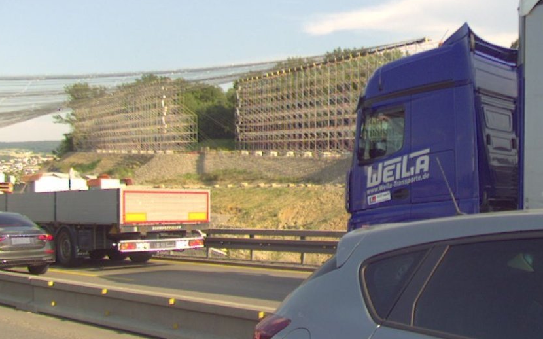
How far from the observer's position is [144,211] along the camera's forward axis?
16150 mm

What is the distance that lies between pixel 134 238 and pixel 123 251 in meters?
0.70

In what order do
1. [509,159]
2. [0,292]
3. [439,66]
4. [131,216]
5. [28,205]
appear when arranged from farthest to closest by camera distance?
1. [28,205]
2. [131,216]
3. [0,292]
4. [509,159]
5. [439,66]

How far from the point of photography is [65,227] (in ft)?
58.9

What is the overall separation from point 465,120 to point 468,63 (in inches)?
28.8

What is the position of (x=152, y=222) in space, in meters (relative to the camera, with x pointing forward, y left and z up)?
(16.32, 2.82, -1.27)

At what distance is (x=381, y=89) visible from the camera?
960cm

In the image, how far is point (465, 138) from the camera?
8.47 metres

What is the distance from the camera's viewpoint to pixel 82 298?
8961 millimetres

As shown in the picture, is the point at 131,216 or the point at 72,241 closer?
the point at 131,216

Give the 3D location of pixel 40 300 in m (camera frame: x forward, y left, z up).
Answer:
(9.81, 3.29, -1.85)

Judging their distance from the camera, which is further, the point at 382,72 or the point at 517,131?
the point at 382,72

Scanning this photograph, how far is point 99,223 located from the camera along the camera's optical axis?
53.8ft

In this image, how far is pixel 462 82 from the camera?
8573 millimetres

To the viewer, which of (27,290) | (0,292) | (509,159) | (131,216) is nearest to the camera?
(509,159)

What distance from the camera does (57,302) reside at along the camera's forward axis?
30.8ft

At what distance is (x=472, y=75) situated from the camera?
8.42 m

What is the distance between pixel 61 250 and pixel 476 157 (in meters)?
9.98

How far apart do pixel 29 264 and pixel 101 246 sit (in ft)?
9.34

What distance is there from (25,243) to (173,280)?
3.24 m

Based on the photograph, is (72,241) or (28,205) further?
(28,205)

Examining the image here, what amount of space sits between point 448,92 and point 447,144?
27.4 inches

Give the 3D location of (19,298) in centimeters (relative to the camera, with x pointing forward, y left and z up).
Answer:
(1037, 378, -190)
